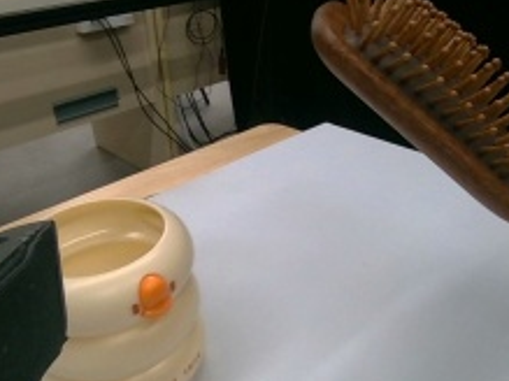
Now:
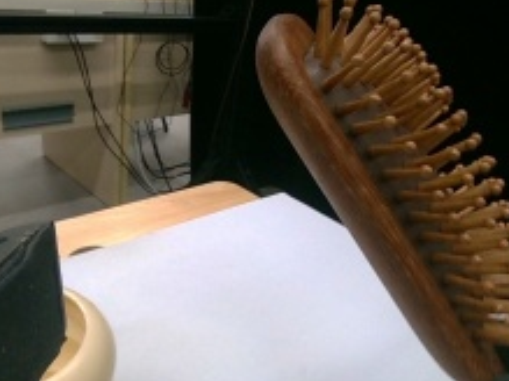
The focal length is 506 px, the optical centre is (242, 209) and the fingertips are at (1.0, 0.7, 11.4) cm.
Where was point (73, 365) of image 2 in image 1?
[157, 251]
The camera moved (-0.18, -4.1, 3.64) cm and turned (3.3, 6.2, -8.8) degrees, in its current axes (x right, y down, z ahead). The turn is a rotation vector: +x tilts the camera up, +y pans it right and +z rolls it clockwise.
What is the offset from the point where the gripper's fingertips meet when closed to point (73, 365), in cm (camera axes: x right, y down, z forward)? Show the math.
In image 1: (157, 251)
Lens distortion: small
With the camera's turn undone = (157, 251) rotated by (-3.3, -6.2, 8.8) degrees = (91, 264)
Disparity in y = 264 - 365 = -101 px
Pixels from centre = 264 - 209 = 55 px
Depth = (focal length × move down - pixels from centre × move ahead) / disparity = (506 × (-4.1) - 55 × 3.64) / (-101) = (-2074.6 - 200.2) / (-101) = -2274.8 / (-101) = 22.5 cm
Right of the camera = (x - centre x) × depth / focal length = (73 - 242) × 22.5 / 506 = -7.5 cm
Down from the camera = (y - centre y) × depth / focal length = (365 - 209) × 22.5 / 506 = 6.9 cm
Offset = (right, down, depth) - fingertips = (-7.5, 6.9, 22.5) - (1.0, 0.7, 11.4) = (-8.5, 6.2, 11.1) cm
Between the fingers? no
